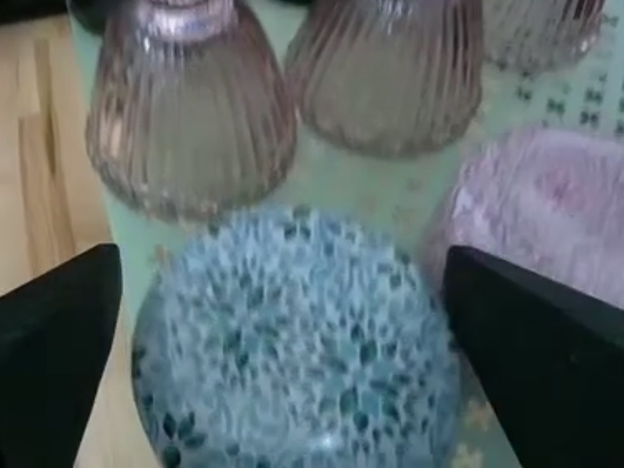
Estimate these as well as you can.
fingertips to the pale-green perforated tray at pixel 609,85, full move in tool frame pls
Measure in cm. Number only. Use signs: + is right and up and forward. 12.3, 2.0, 9.5
